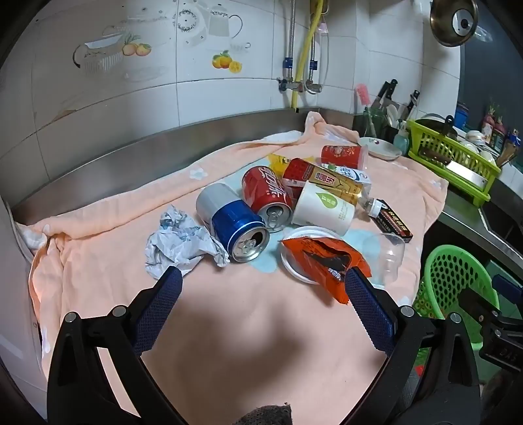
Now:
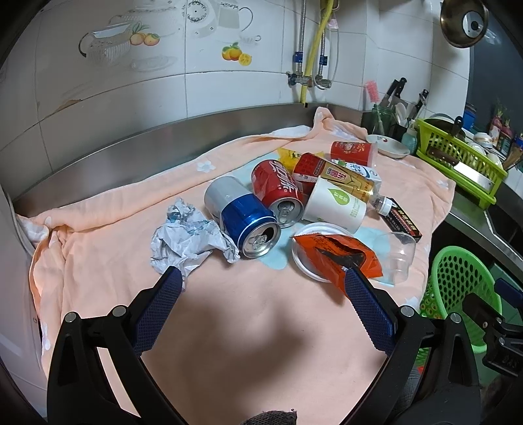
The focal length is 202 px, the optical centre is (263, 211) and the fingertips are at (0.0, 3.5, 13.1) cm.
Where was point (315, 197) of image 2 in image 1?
[303, 202]
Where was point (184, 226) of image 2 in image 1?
[176, 232]
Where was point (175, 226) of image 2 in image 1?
[168, 232]
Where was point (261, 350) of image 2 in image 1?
[256, 352]
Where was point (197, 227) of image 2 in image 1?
[189, 233]
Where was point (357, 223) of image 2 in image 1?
[346, 225]
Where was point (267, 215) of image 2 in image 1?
[255, 220]
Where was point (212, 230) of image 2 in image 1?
[202, 236]
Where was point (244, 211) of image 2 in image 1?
[233, 217]
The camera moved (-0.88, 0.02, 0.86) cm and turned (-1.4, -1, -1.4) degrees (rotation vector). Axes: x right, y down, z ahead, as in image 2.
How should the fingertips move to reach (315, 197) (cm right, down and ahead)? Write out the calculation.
In image 1: (303, 202)
Lens distortion: small
Corrected for the turn = (303, 202) rotated by (1.4, 1, 1.4) degrees = (307, 198)
Shift in x = 307 − 315 = -8 px, too small to triangulate
Estimated depth ≈ 26.4 cm
Right of the camera ≈ 7.0 cm
Down from the camera ≈ -1.9 cm
Offset = (right, down, depth) − fingertips = (7.0, -1.9, 26.4) − (0.0, 3.5, 13.1) = (7.0, -5.4, 13.3) cm
Would closing now pinch that exact spot? no
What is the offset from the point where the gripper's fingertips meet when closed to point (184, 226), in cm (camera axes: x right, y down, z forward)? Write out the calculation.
In image 1: (176, 232)
Lens distortion: small
Corrected for the turn = (176, 232) rotated by (1.4, 1, 1.4) degrees = (180, 225)
Shift in x = 180 − 184 = -4 px, too small to triangulate
Estimated depth ≈ 22.6 cm
Right of the camera ≈ -9.3 cm
Down from the camera ≈ 1.7 cm
Offset = (right, down, depth) − fingertips = (-9.3, 1.7, 22.6) − (0.0, 3.5, 13.1) = (-9.3, -1.8, 9.5) cm
Would closing now pinch that exact spot? no
